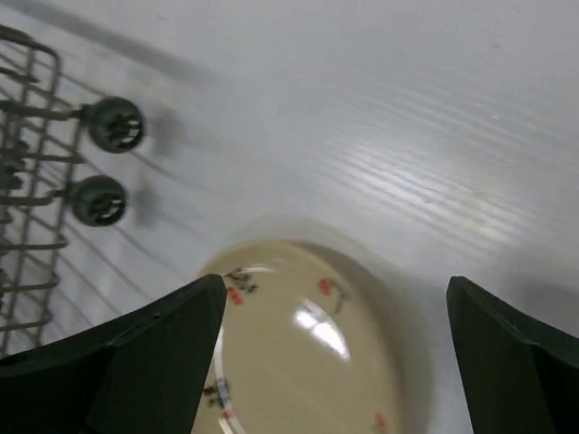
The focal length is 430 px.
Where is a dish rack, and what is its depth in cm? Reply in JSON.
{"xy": [56, 134], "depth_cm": 36.1}
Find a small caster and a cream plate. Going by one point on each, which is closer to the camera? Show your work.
Small caster: pixel (97, 197), depth: about 26.9 cm
Cream plate: pixel (299, 411), depth: about 22.6 cm
Depths: 22.6 < 26.9
Closer: cream plate
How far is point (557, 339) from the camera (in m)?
0.088
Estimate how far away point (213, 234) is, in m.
0.261
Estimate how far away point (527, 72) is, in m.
0.165
